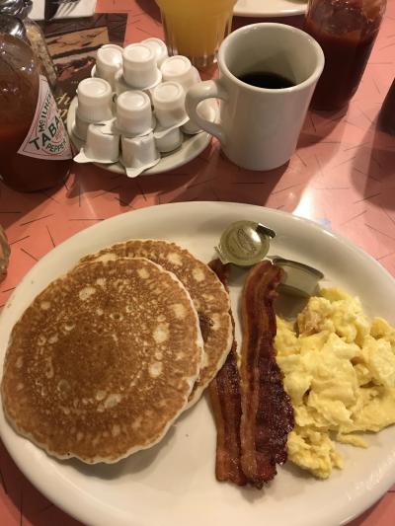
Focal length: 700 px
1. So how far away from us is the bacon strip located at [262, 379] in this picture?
19.7 inches
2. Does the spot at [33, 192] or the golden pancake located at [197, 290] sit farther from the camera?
the spot at [33, 192]
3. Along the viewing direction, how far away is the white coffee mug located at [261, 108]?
21.0 inches
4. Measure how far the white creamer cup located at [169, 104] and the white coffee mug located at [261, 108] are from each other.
3.4 inches
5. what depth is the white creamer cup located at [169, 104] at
22.9 inches
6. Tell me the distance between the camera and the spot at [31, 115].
21.1 inches
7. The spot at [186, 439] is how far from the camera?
19.3 inches
